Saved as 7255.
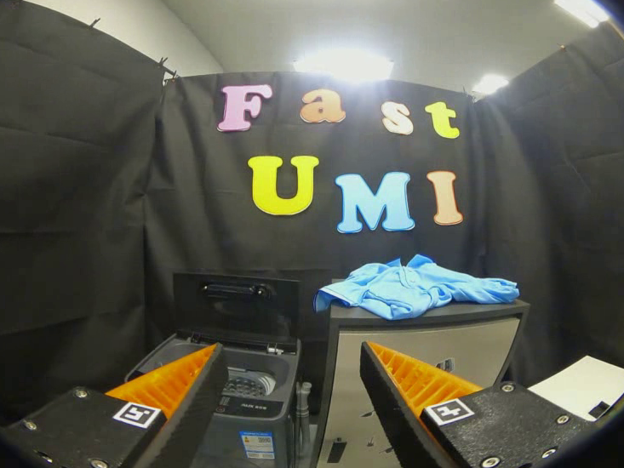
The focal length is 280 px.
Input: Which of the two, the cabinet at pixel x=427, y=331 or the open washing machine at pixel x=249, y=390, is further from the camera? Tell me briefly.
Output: The open washing machine is further.
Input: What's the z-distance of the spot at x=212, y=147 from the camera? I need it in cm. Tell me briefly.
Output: The depth is 120.3 centimeters.
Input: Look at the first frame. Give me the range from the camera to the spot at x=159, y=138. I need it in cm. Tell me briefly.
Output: The spot at x=159, y=138 sits about 112.8 centimeters away.
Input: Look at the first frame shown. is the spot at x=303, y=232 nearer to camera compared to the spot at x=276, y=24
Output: Yep
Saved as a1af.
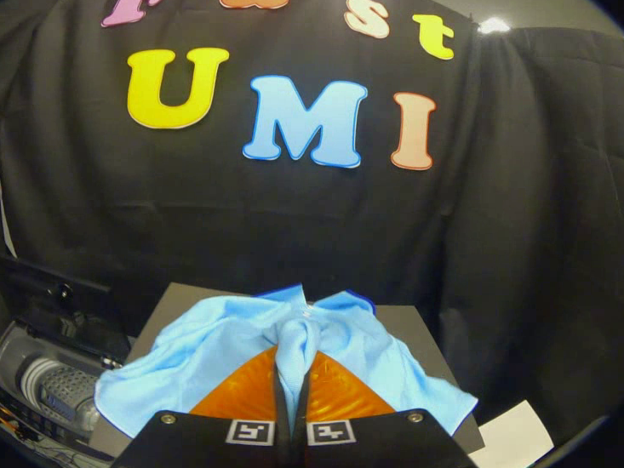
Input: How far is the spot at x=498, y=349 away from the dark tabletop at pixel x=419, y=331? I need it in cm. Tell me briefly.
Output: Roughly 64.7 centimeters.
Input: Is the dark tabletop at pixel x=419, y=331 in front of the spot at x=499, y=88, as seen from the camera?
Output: Yep
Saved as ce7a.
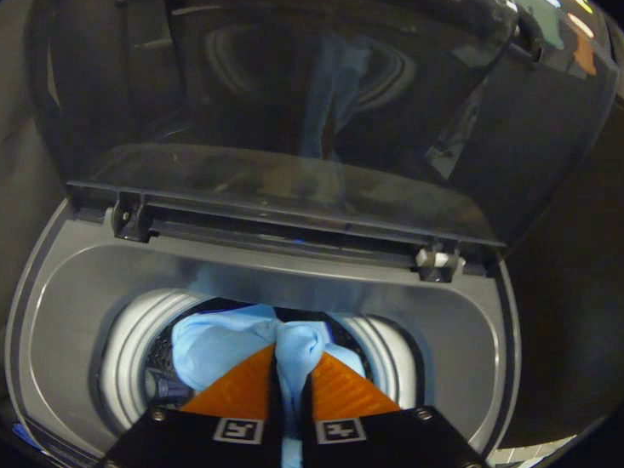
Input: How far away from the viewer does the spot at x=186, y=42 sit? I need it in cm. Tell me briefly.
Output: 8.2 centimeters from the camera.
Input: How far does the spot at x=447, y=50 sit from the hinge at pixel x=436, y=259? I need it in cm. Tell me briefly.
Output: I get 15.2 centimeters.
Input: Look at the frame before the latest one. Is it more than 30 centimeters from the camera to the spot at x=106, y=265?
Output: Yep
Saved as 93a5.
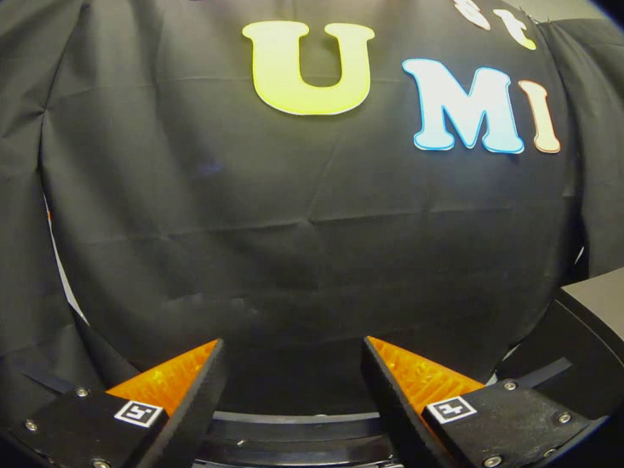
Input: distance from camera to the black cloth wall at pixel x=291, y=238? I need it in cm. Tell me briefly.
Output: 58.0 centimeters.
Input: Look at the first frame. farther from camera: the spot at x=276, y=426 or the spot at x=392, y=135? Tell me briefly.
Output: It's the spot at x=392, y=135.
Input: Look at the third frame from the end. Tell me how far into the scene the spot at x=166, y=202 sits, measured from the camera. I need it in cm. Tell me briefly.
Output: Estimated at 76.2 centimeters.
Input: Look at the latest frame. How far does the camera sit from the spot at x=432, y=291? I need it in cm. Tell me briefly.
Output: The spot at x=432, y=291 sits about 64.8 centimeters away.
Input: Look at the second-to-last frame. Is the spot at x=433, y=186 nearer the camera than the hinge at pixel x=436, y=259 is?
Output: Yep
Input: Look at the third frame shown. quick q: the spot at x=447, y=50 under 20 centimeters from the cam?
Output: Yep
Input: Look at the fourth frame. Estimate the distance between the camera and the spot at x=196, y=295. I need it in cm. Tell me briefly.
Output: It's 55.2 centimeters away.
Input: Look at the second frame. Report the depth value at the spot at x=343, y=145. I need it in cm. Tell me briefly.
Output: Approximately 81.3 centimeters.
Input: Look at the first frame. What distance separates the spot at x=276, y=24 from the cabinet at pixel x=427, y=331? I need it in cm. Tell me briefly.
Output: 270.4 centimeters
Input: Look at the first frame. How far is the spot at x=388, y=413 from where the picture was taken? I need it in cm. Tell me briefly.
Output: The spot at x=388, y=413 sits about 9.4 centimeters away.
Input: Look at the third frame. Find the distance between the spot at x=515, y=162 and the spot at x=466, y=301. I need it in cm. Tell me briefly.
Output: I'd say 11.9 centimeters.
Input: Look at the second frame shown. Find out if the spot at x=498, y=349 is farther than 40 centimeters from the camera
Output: Yep
